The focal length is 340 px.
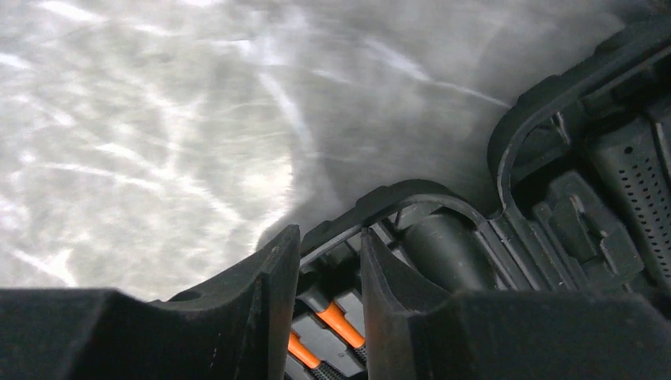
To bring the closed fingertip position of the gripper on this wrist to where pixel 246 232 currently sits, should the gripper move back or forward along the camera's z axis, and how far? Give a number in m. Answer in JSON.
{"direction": "forward", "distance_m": 0.034}

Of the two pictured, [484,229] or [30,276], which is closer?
[484,229]

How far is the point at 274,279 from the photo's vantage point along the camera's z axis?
0.088 meters

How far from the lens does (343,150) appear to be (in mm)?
162

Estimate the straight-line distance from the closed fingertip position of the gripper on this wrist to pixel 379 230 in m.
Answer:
0.022

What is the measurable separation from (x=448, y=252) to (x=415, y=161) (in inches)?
1.76

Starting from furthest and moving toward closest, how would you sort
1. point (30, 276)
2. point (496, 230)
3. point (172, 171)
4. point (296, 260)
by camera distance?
point (30, 276) > point (172, 171) > point (496, 230) > point (296, 260)

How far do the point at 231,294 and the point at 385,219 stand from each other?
0.092 m

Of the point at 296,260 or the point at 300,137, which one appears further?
the point at 300,137

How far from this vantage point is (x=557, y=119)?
0.135 m

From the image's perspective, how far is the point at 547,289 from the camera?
156 mm

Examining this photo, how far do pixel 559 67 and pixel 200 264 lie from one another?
0.664ft

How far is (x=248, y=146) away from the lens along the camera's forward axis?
162mm

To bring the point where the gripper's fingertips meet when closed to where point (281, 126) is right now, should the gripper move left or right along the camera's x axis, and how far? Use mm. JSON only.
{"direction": "left", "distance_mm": 22}

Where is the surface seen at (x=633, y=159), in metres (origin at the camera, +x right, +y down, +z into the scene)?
(0.109, -0.011, 0.127)

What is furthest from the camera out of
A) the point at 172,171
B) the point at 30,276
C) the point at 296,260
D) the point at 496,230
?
the point at 30,276

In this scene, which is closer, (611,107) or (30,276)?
(611,107)

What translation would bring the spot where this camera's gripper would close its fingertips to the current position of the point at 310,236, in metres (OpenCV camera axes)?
(-0.010, 0.005, 0.024)

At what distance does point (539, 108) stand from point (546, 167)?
2.7 centimetres

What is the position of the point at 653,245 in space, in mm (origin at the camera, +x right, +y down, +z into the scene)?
(132, 24, 144)

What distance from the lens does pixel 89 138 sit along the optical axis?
0.162 metres

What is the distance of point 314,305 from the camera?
0.165m

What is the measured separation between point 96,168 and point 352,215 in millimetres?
129

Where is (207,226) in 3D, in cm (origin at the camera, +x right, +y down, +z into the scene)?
(-7.1, 2.0, 18.3)

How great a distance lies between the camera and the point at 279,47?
0.469ft

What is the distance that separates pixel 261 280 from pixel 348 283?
8.9cm

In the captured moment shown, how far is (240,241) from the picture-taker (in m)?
0.186
